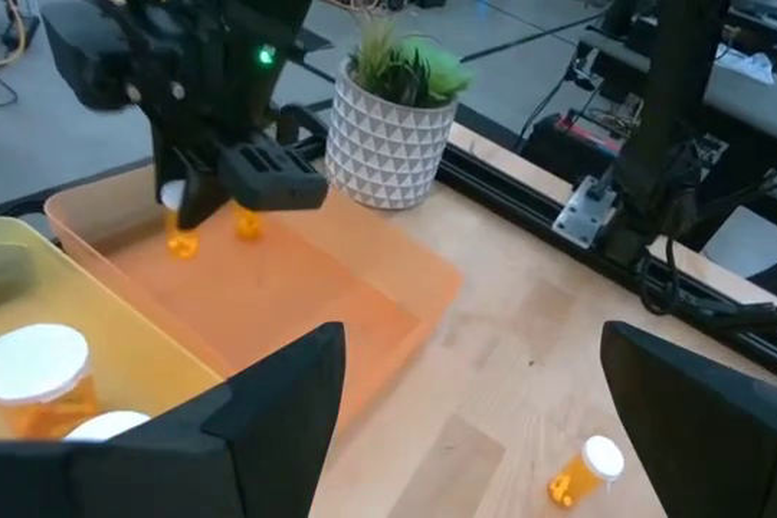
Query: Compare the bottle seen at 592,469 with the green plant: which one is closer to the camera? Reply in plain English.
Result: Between the bottle seen at 592,469 and the green plant, the one closer to the camera is the bottle.
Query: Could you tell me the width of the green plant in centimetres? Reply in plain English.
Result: To fit around the green plant, the fingers should spread 11 centimeters.
